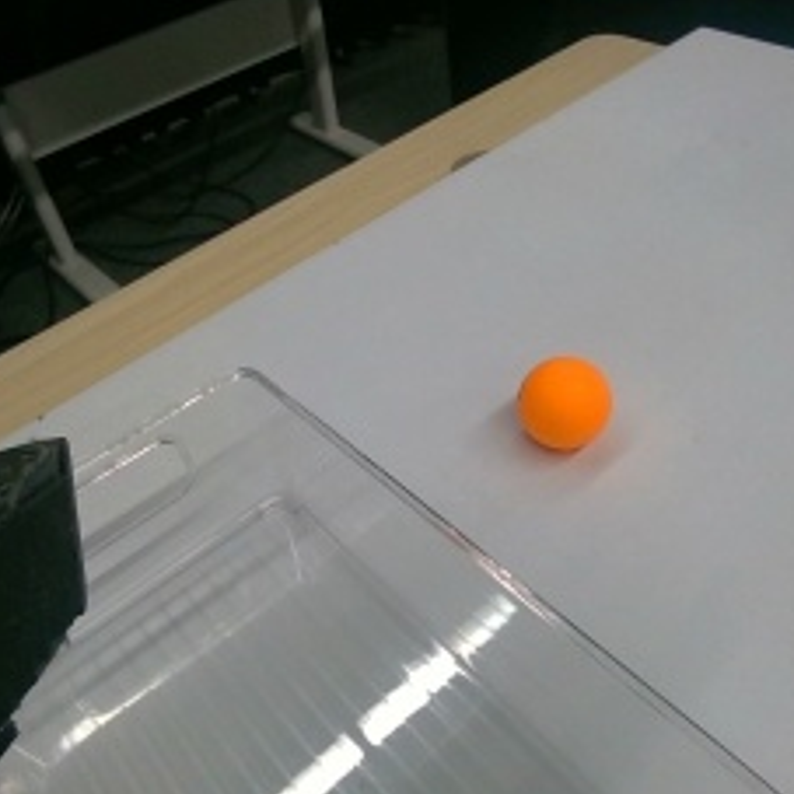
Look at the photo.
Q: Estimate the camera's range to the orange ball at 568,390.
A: 32.1 centimeters
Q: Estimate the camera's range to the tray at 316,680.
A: 28.1 centimeters
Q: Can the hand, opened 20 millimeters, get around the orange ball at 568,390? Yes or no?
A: No
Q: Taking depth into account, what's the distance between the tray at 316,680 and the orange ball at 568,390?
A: 15.5 centimeters
